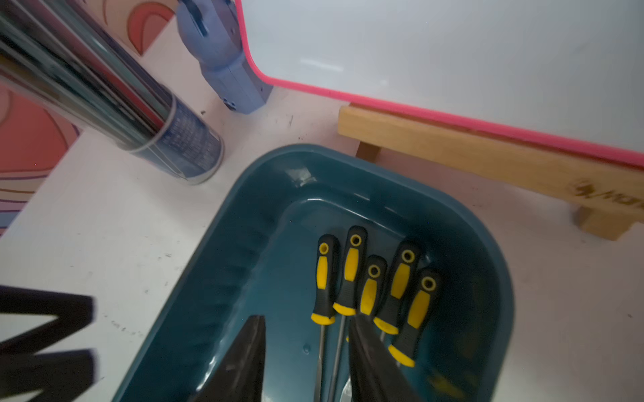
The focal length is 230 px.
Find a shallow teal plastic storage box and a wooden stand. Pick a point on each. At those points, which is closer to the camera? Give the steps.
Shallow teal plastic storage box: at (307, 191), depth ≈ 20.6 cm
Wooden stand: at (557, 179), depth ≈ 11.9 cm
Depths: 11.9 < 20.6
Closer to the camera: wooden stand
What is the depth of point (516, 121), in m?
0.127
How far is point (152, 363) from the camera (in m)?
0.158
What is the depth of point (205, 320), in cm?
18.3
